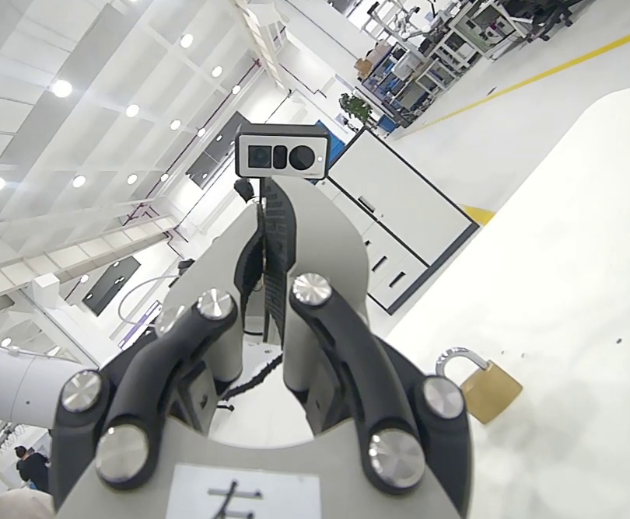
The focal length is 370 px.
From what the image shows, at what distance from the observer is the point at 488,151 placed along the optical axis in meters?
3.122

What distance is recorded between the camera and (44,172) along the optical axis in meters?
4.015

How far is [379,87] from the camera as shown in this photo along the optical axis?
5.763 metres

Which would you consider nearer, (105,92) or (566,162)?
(566,162)

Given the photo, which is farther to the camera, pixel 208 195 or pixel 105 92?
pixel 208 195

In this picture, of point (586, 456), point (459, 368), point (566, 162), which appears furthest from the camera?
point (566, 162)

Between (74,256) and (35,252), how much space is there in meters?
0.574

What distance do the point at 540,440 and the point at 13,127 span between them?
4.415 meters

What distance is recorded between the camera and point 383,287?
2.127m

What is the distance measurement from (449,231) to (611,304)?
1.850 m

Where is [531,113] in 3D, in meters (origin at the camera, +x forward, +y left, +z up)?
(2.915, -1.661, 1.111)

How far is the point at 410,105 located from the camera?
5.979 metres

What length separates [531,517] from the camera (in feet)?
0.851

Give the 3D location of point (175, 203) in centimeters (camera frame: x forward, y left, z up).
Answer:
(604.7, 228.1, 93.8)

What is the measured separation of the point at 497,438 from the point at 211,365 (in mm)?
308

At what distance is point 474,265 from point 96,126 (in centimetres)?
503.4

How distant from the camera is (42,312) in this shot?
4586 mm

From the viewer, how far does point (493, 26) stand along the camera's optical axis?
4.657m

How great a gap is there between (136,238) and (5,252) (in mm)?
1946

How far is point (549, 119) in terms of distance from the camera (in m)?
2.609

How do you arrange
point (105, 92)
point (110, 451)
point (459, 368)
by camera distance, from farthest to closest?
1. point (105, 92)
2. point (459, 368)
3. point (110, 451)

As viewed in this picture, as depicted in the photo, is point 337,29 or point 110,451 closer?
point 110,451

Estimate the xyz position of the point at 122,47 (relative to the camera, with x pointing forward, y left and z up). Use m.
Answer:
(3.588, 2.101, 2.386)
